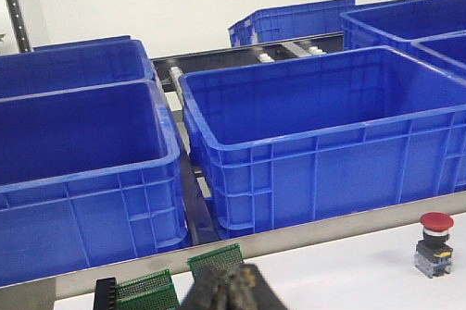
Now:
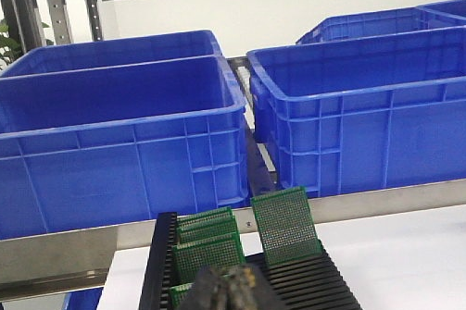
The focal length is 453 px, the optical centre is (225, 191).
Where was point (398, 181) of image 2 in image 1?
[326, 212]
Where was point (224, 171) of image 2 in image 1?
[162, 216]
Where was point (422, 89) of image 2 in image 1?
[344, 132]
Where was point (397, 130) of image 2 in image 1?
[323, 168]
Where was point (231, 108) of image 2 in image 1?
[165, 160]
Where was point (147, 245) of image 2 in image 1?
[88, 291]
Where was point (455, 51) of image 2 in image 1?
[376, 70]
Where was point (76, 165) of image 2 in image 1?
[7, 223]
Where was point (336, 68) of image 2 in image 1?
[266, 90]
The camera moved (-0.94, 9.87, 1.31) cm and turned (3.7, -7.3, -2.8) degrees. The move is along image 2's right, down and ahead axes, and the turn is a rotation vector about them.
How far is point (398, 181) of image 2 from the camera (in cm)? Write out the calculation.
In image 1: (326, 212)
Lens distortion: small
Without the rotation = (326, 212) rotated by (-3.7, 7.3, 2.8) degrees = (388, 249)
Parallax in y = 249 - 181 = 68 px
Pixels from centre = 249 - 191 = 58 px
Depth = (focal length · move down - pixels from centre · move ahead) / parallax = (453 · 9.87 - 58 · 1.31) / 68 = (4471.11 - 75.98) / 68 = 4395.13 / 68 = 64.6 cm
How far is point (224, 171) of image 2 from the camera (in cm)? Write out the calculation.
In image 1: (162, 216)
Lens distortion: small
Without the rotation = (162, 216) rotated by (-3.7, 7.3, 2.8) degrees = (218, 243)
Parallax in y = 243 - 171 = 72 px
Pixels from centre = 243 - 191 = 52 px
Depth = (focal length · move down - pixels from centre · move ahead) / parallax = (453 · 9.87 - 52 · 1.31) / 72 = (4471.11 - 68.12) / 72 = 4402.99 / 72 = 61.2 cm
